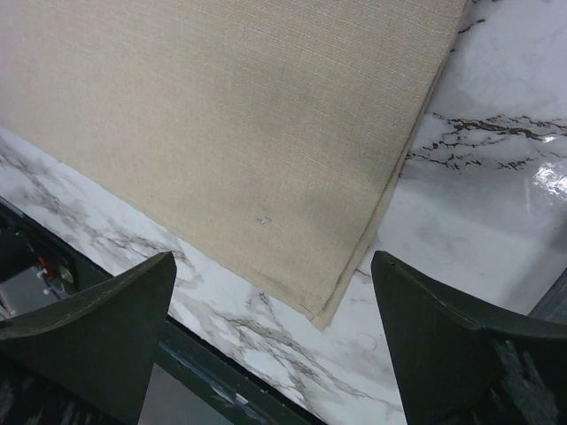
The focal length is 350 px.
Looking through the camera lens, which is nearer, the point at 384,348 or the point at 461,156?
the point at 461,156

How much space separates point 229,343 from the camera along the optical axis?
35.2 centimetres

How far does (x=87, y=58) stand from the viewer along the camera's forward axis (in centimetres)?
24.9

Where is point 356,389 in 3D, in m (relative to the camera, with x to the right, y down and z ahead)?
(0.057, 0.140, 0.277)

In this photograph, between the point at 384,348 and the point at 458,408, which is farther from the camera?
the point at 384,348

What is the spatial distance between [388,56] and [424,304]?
10.7 cm

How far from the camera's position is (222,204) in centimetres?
25.0

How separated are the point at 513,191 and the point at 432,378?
0.324 feet

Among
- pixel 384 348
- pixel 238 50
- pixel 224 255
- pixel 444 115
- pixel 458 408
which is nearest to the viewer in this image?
pixel 458 408

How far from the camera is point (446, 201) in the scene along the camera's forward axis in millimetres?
166

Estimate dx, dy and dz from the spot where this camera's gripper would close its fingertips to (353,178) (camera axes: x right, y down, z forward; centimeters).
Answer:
(4.2, -3.9, 3.7)

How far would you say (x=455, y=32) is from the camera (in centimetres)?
13.1

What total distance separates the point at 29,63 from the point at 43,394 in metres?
0.324

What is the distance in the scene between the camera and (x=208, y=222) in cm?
26.9

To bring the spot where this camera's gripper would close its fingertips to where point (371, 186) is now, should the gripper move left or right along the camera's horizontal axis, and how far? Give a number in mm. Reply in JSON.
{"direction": "right", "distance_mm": 51}

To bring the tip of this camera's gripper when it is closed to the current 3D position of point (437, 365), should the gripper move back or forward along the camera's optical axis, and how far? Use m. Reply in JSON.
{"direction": "back", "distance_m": 0.062}

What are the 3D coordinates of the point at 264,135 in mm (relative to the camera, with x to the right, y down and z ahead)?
(-12, -45, 202)

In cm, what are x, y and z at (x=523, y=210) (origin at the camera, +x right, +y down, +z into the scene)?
(10.3, -0.2, 15.0)

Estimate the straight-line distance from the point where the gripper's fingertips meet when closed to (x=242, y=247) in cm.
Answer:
11.7

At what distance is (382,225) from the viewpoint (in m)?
0.190

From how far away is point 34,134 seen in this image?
0.351 m

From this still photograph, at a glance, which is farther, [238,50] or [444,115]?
[238,50]

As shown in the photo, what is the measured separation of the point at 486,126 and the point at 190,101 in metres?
0.166

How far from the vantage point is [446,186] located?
0.162m

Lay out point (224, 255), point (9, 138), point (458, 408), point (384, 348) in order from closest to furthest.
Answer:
point (458, 408), point (384, 348), point (224, 255), point (9, 138)

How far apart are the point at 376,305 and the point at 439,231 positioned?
7.1cm
